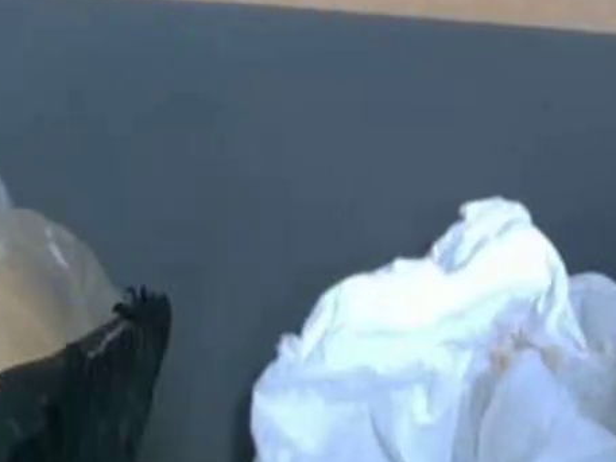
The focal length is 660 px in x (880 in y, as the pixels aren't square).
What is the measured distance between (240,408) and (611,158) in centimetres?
11.8

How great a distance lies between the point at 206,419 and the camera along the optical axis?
0.483ft

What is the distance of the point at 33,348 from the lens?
0.362ft

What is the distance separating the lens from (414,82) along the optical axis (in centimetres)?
19.9

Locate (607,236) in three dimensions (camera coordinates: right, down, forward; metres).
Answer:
(0.080, 0.001, 0.168)

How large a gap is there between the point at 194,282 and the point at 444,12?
111 millimetres

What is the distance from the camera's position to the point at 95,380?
0.332 ft

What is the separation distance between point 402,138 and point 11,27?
0.395 ft

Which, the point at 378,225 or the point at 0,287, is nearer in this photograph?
the point at 0,287

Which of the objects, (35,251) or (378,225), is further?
(378,225)

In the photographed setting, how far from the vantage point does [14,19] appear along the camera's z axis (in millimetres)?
216

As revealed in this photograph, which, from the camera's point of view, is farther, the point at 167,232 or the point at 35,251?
the point at 167,232

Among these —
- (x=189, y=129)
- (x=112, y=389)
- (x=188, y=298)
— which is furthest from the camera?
(x=189, y=129)

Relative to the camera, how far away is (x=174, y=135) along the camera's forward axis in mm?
192

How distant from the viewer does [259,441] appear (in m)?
0.124

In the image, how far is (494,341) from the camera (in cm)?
12.4

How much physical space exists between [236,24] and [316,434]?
123 millimetres

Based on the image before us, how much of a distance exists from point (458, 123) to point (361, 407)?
9.1 centimetres

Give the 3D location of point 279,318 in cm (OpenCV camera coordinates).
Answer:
(-0.6, 1.6, 16.0)

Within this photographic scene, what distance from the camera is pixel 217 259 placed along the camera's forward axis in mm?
170

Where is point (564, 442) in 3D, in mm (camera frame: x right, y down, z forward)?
(45, 28, 110)

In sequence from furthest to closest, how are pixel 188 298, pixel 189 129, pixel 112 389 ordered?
pixel 189 129 > pixel 188 298 > pixel 112 389
